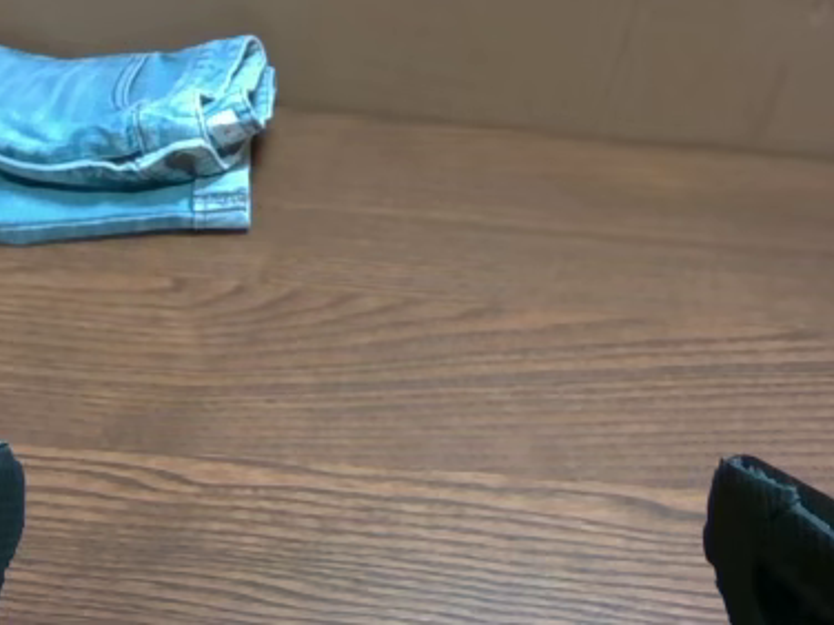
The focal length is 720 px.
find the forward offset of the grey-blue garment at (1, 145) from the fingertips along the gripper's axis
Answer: 32 centimeters
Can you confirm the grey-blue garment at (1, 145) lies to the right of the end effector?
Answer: no
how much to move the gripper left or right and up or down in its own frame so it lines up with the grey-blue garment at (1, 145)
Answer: 21 centimeters left; 7 centimeters down
